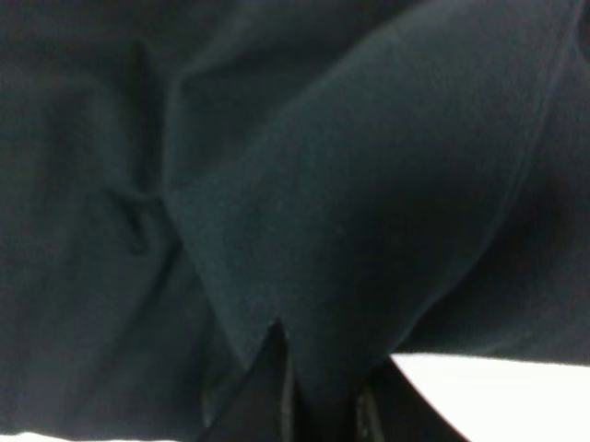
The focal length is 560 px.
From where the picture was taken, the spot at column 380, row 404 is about 9 centimetres away.
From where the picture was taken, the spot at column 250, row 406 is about 9 centimetres away.
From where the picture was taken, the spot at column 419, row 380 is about 29 centimetres away.
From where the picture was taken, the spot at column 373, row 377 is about 10 centimetres away.
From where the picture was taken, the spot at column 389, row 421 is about 8 centimetres away.
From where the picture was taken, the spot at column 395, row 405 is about 9 centimetres away.
